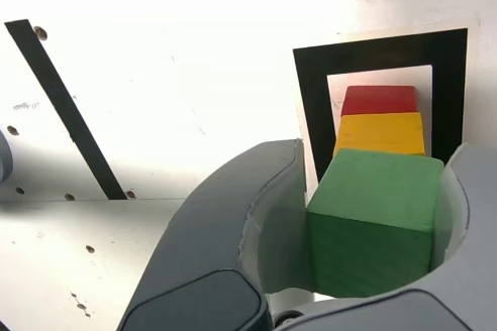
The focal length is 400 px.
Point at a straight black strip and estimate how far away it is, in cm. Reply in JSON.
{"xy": [20, 28], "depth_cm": 25.9}
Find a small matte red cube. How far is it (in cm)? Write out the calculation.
Position in the image: (364, 99)
Edge pixels: (345, 101), (415, 97)
Size in pixels = sqrt((415 - 345)^2 + (101 - 97)^2) = 70 px
Real size ≈ 3.9 cm
Depth = focal length * real size / size in pixels = 400 * 3.9 / 70 = 22.3 cm
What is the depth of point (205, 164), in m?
0.299
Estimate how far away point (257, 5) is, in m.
0.223
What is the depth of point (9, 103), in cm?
29.9
